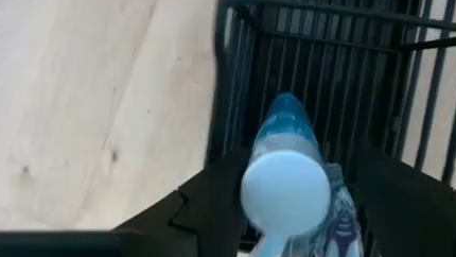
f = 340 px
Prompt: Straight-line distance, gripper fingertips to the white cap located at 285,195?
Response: 30 mm.

